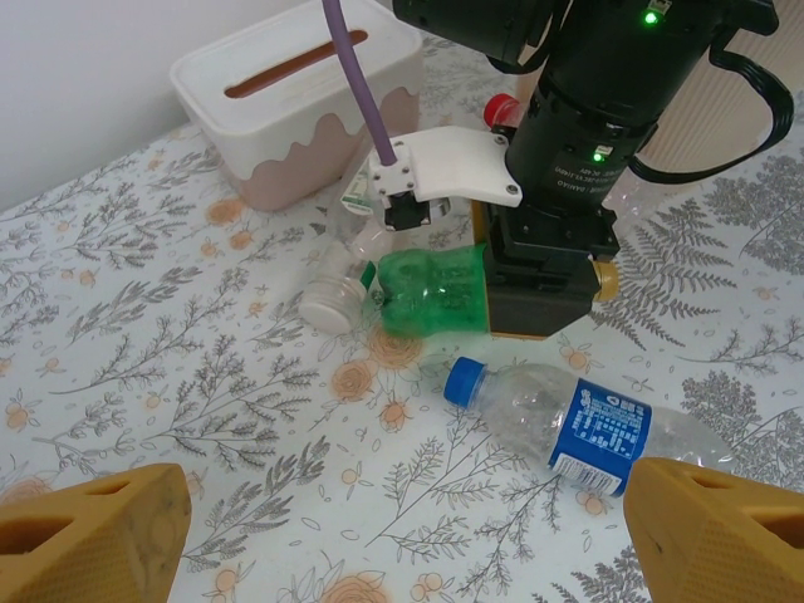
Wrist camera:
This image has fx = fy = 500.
Which side of the fingers is the blue cap located at <464, 382> on, and how far over?
1) right 3.7 cm 2) left 3.7 cm
-> 1) right 3.7 cm
If the hand keeps moving straight where it points, how far until the fingertips are level with the blue cap located at <464, 382>?
1) 18.2 cm 2) 38.2 cm
-> 1) 18.2 cm
How far should the hand move laterally to line up with the white tissue box located at <295, 107>?
1) left 8.0 cm 2) right 8.0 cm
-> 1) left 8.0 cm
how far forward must the claw go to be level with the white tissue box located at <295, 107>
1) 45.7 cm 2) 32.1 cm
-> 2) 32.1 cm
